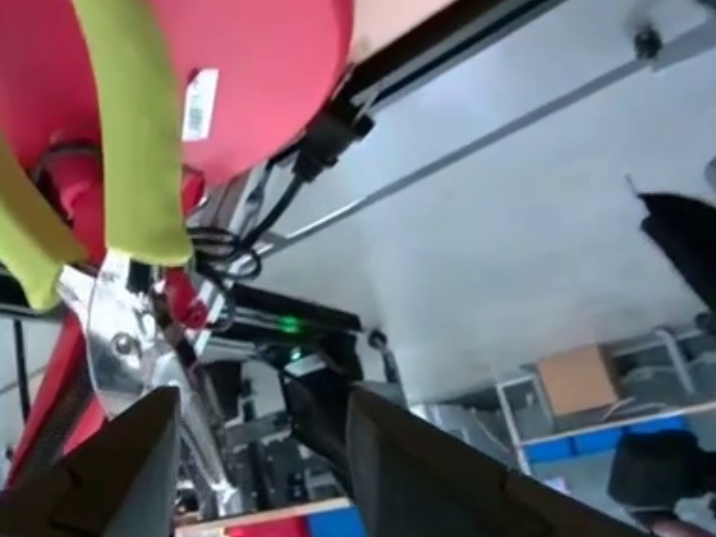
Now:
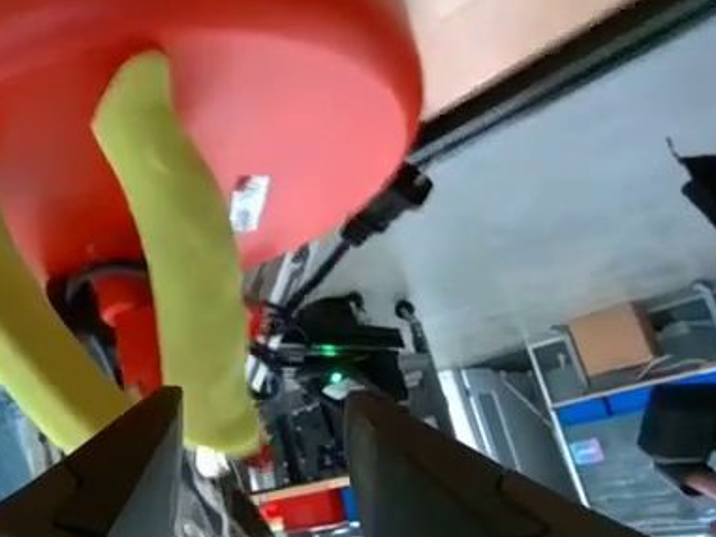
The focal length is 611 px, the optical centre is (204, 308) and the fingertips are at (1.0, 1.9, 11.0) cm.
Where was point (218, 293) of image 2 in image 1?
[166, 143]
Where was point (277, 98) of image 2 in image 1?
out of view
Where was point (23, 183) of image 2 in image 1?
out of view
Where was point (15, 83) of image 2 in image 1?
out of view
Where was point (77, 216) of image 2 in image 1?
[45, 99]
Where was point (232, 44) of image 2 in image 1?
out of view
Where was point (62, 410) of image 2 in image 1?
[31, 246]
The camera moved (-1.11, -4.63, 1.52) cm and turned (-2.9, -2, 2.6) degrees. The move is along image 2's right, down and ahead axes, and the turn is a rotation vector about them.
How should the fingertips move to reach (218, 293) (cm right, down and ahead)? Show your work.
In image 1: (166, 143)
Lens distortion: small
Corrected for the turn = (166, 143) rotated by (2.9, 2, -2.6) degrees = (179, 111)
Parallax in y = 111 - 293 = -182 px
Pixels from centre = 111 - 308 = -197 px
Depth = (focal length · move down - pixels from centre · move ahead) / parallax = (611 · (-4.63) - (-197) · 1.52) / (-182) = (-2828.93 - (-299.44)) / (-182) = -2529.49 / (-182) = 13.9 cm
Right of the camera = (x - centre x) · depth / focal length = (218 - 204) · 13.9 / 611 = 0.3 cm
Down from the camera = (y - centre y) · depth / focal length = (293 - 308) · 13.9 / 611 = -0.3 cm
Offset = (right, down, depth) - fingertips = (0.3, -0.3, 13.9) - (1.0, 1.9, 11.0) = (-0.7, -2.2, 2.9) cm
Between the fingers? no
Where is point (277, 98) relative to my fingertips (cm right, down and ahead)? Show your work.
In image 1: out of view, so can't triangulate
Estimated depth ≈ 14.4 cm
Right of the camera = (x - centre x) · depth / focal length = (277 - 204) · 14.4 / 611 = 1.7 cm
Down from the camera = (y - centre y) · depth / focal length = (98 - 308) · 14.4 / 611 = -4.9 cm
Offset = (right, down, depth) - fingertips = (1.7, -4.9, 14.4) - (1.0, 1.9, 11.0) = (0.7, -6.8, 3.4) cm
Between the fingers? no
